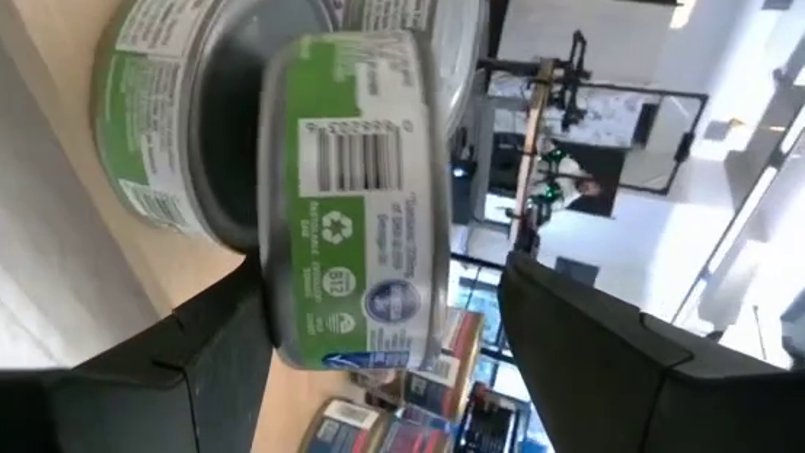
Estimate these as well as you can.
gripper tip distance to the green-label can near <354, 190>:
3.4 centimetres
